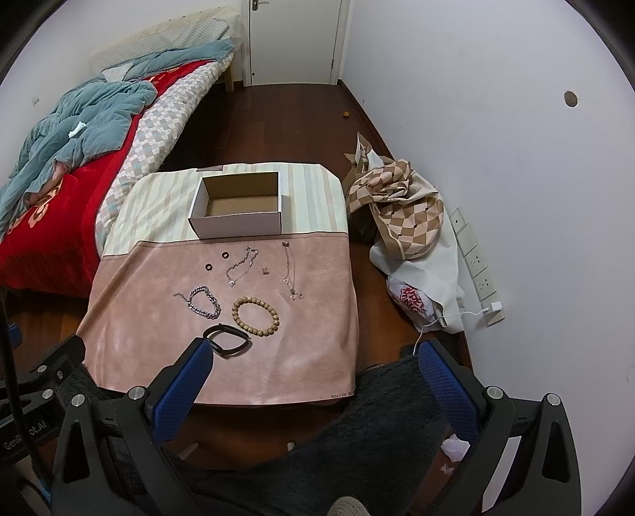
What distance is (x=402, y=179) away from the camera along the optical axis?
850 mm

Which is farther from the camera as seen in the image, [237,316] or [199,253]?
[199,253]

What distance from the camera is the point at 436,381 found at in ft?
0.28

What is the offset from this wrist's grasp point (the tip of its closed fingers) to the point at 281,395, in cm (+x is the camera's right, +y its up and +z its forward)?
(-5.5, -16.4, 22.4)

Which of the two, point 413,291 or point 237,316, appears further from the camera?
point 413,291

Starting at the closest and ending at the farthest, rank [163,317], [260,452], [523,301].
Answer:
1. [163,317]
2. [523,301]
3. [260,452]

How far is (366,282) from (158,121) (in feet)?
3.51

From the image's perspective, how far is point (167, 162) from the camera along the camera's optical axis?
122.0 centimetres

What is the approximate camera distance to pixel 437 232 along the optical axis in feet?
2.69

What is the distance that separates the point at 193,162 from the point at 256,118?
2.018 feet

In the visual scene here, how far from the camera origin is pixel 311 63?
1731mm

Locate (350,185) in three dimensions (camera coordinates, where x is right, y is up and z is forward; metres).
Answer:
(0.144, 0.353, 0.984)

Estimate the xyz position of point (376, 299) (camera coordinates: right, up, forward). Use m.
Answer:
(0.235, -0.116, 0.929)

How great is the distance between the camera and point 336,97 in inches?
70.96

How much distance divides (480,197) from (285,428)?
1.01 m

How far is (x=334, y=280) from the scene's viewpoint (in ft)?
1.51

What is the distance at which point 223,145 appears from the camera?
1329 mm

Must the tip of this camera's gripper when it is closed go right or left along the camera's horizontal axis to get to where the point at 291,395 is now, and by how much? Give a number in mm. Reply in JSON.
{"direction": "left", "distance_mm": 40}

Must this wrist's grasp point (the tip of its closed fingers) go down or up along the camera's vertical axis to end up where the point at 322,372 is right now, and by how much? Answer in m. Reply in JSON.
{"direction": "down", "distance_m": 0.132}

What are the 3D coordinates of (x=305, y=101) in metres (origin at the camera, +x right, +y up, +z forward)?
(-0.088, 1.413, 1.703)

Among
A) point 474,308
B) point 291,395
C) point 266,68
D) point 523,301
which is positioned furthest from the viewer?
point 266,68

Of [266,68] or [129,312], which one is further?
[266,68]

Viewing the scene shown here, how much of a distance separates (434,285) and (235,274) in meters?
0.62

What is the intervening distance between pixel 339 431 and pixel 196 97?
1.42 m

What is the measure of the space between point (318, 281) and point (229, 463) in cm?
71.2

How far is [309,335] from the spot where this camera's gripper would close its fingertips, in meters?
0.29

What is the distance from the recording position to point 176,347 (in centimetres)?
36.8
